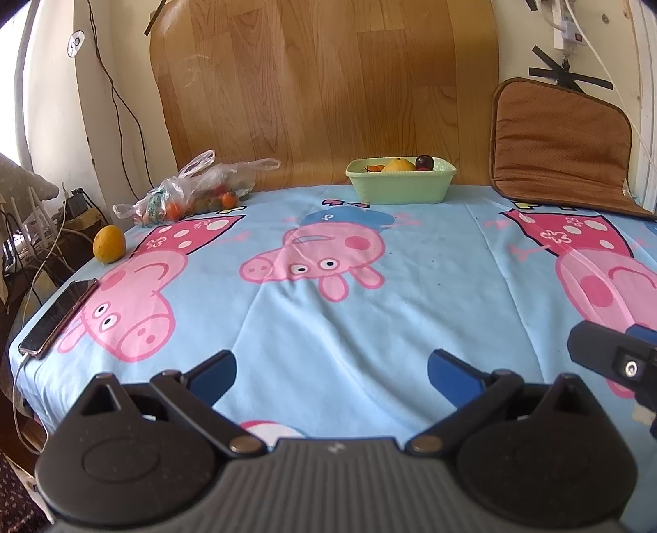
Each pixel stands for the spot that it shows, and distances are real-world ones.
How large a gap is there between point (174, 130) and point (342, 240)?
0.569m

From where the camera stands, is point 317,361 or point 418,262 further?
point 418,262

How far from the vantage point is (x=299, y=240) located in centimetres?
35.9

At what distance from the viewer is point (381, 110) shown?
508 mm

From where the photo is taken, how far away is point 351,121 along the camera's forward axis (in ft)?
1.744

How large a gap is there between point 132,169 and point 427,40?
0.753m

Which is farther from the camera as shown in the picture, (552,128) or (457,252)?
(552,128)

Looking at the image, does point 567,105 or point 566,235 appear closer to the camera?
point 566,235

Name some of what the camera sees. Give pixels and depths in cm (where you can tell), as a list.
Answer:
- brown cushion (559,144): 43.7 cm
- wood-grain sheet (325,82): 49.0 cm
- light blue cartoon-pig cloth (431,287): 25.3 cm
- phone (58,318)
- pale green dish (400,181): 41.0 cm
- loose orange (109,244): 38.4 cm

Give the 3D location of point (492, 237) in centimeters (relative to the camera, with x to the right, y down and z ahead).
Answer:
(17.7, -5.1, 31.3)

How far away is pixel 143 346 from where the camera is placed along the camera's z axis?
0.768ft

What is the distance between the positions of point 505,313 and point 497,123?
17.42 inches

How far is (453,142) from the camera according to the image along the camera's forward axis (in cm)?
52.0

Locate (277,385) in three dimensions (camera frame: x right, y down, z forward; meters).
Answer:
(-0.039, 0.068, 0.192)

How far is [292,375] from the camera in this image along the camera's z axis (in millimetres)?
197

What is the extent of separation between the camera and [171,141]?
0.617 m

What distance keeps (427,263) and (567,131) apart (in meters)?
0.478

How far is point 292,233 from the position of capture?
0.376 metres
